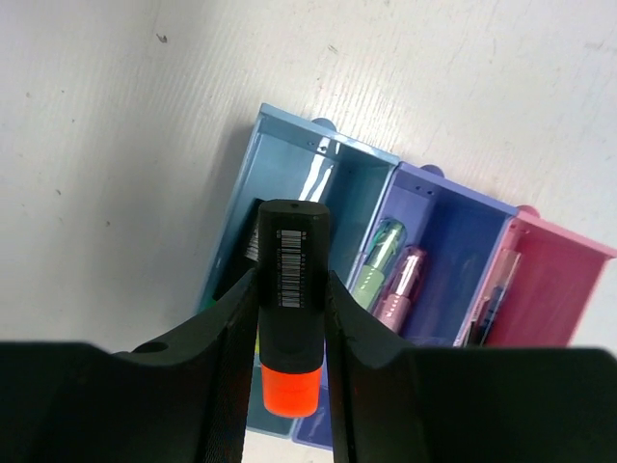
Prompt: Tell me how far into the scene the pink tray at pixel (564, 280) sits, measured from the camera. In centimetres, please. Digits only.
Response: 24.6

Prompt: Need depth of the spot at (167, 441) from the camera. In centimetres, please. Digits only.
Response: 5.6

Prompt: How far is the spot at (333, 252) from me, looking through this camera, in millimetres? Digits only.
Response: 243

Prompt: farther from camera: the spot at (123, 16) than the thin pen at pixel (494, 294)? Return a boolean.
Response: False

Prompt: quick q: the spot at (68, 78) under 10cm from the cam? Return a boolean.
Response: False

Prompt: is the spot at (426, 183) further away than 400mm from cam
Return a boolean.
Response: False

